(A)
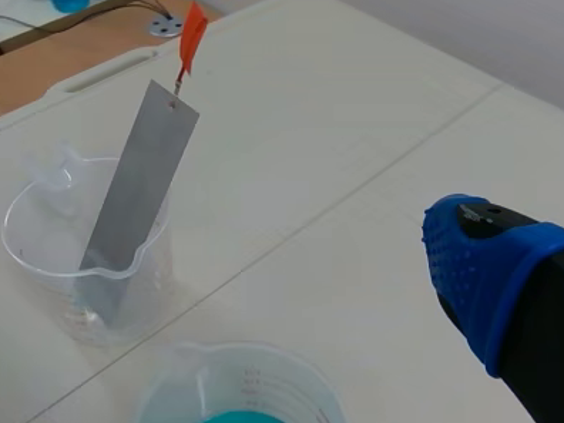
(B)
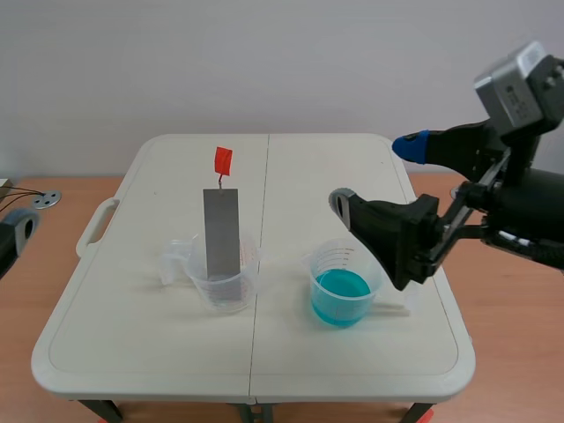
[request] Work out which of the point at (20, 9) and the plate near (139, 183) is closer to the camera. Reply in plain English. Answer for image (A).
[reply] The plate near (139, 183), I think.
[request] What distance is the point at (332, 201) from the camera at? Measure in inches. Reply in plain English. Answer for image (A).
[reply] It's roughly 17.2 inches from the lens.
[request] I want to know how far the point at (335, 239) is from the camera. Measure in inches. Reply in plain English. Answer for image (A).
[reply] Around 16.3 inches.
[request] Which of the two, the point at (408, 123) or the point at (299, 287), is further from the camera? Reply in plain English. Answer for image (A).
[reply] The point at (408, 123) is further.
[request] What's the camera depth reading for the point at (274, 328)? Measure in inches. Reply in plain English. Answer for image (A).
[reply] 14.3 inches or so.
